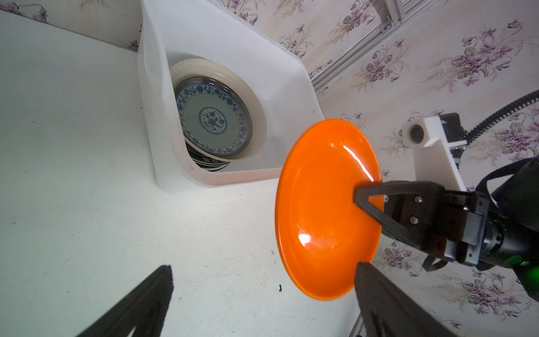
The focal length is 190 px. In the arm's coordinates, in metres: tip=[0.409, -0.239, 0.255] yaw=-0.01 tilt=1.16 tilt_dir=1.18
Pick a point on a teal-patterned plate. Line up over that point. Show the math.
Teal-patterned plate: at (211, 116)
Going straight down, the gripper lands at: (144, 286)
Gap right in the image: about 0.021 m
Gap up in the image: about 0.250 m
Image right, in the arm's axes = (cos(yaw), sin(yaw)) = (cos(-0.01), sin(-0.01)) = (1.000, -0.010)
Image up, in the arm's axes = (-sin(yaw), cos(yaw)) = (0.010, 1.000)
Move = gap right * image right + gap up * image up = 0.021 * (1.000, -0.010) + 0.250 * (0.010, 1.000) = (0.024, 0.250) m
Goal = tip + move = (0.409, -0.239) + (0.024, 0.250) = (0.433, 0.011) m
Distance to move = sqrt(0.024^2 + 0.250^2) = 0.251 m
Already lined up (within 0.02 m)? 0.251 >= 0.02, so no
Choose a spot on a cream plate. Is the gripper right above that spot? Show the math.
Cream plate: at (256, 116)
Going straight down, the gripper lands at: (144, 286)
Gap right in the image: about 0.111 m
Gap up in the image: about 0.295 m
Image right, in the arm's axes = (cos(yaw), sin(yaw)) = (cos(-0.01), sin(-0.01)) = (1.000, -0.010)
Image up, in the arm's axes = (-sin(yaw), cos(yaw)) = (0.010, 1.000)
Move = gap right * image right + gap up * image up = 0.111 * (1.000, -0.010) + 0.295 * (0.010, 1.000) = (0.114, 0.294) m
Goal = tip + move = (0.409, -0.239) + (0.114, 0.294) = (0.523, 0.055) m
Distance to move = sqrt(0.114^2 + 0.294^2) = 0.315 m
Lined up (within 0.02 m)? 0.315 >= 0.02, so no
